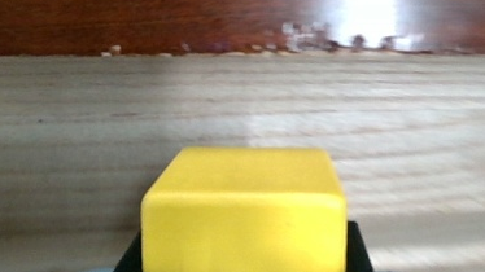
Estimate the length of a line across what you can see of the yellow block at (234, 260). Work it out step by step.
Physical size ≈ 5.0 cm
Opposite edges: (141, 260), (345, 260)
Apparent size = 345 - 141 = 204 px
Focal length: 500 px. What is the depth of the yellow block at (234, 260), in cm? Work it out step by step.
Distance from the camera = focal length · physical size / apparent size = 500 · 5.0 / 204 = 12.3 cm
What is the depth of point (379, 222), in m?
0.249
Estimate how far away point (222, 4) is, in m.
0.156
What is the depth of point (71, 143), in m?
0.238
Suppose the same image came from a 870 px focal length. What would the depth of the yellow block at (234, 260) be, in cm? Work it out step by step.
Distance from the camera = focal length · physical size / apparent size = 870 · 5.0 / 204 = 21.3 cm
